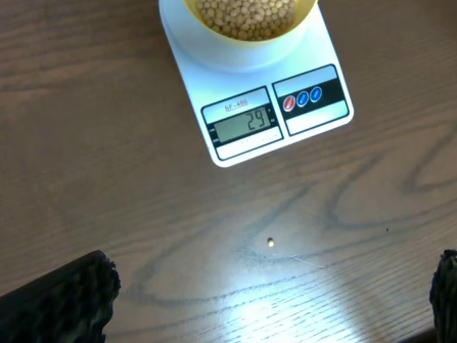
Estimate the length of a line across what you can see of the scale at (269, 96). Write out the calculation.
Actual size ≈ 15.0 cm
Edges: (182, 76), (324, 24)
Size in pixels = sqrt((324 - 182)^2 + (76 - 24)^2) = 151 px
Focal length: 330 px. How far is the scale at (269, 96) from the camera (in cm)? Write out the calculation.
Distance from the camera = focal length * actual size / size in pixels = 330 * 15.0 / 151 = 32.8 cm
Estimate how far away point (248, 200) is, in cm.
34.2
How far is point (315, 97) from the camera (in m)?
0.335
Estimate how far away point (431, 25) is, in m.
0.375
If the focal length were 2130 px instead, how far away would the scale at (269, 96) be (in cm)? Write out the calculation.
Distance from the camera = focal length * actual size / size in pixels = 2130 * 15.0 / 151 = 211.6 cm
